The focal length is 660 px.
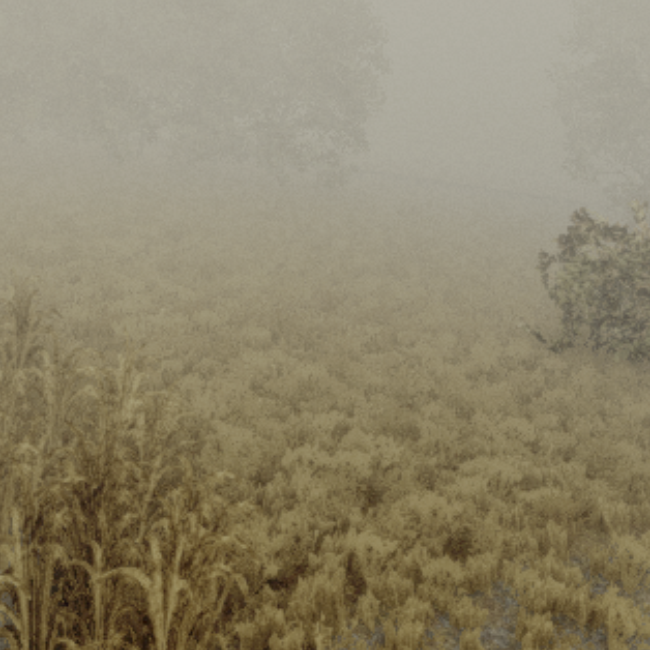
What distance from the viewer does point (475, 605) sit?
716cm

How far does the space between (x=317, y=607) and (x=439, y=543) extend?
6.02ft

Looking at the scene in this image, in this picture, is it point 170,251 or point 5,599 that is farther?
point 170,251

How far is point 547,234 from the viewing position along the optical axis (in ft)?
114

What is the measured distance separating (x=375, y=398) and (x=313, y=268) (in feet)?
27.0

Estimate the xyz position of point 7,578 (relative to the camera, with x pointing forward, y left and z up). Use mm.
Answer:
(4994, 2030, -1603)

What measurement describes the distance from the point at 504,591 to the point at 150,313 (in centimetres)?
910

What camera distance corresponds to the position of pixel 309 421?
33.9 ft

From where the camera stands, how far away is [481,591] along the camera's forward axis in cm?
740

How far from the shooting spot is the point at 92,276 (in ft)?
50.1

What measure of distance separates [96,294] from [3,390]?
232 inches

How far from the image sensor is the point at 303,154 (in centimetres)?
3405

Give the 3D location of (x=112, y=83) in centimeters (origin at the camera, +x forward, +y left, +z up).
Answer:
(2665, 832, 974)

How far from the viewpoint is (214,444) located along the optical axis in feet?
31.1

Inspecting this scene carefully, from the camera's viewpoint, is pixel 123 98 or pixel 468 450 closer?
pixel 468 450

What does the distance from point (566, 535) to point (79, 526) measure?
5.23 meters

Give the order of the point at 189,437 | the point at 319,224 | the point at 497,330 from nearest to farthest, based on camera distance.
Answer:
1. the point at 189,437
2. the point at 497,330
3. the point at 319,224

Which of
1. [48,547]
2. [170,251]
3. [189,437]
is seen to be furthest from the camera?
[170,251]

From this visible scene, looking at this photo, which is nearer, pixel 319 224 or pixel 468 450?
pixel 468 450

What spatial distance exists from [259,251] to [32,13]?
1661 cm

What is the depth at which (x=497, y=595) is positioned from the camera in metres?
7.35

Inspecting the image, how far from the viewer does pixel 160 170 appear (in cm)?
3232

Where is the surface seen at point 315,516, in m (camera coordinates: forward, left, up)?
(8.01, 0.04, -2.10)
